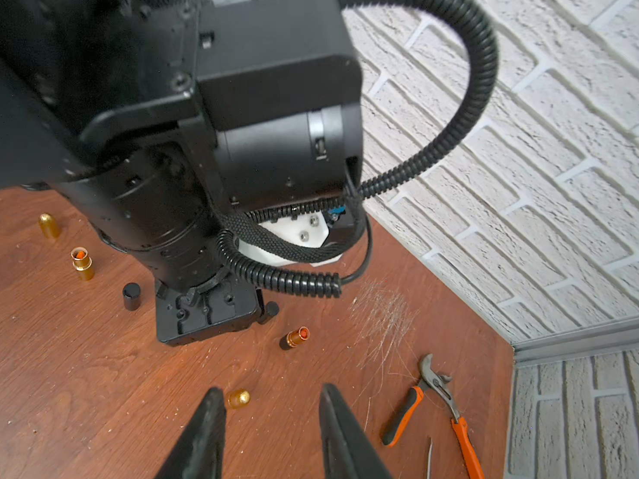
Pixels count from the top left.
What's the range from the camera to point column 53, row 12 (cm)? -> 5.6 cm
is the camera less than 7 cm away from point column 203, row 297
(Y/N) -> N
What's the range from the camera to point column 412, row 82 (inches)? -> 20.9 in
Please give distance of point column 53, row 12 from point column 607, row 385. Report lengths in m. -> 0.786 m
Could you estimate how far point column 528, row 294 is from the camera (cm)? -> 65.1 cm
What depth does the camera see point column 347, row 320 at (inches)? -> 20.3 in
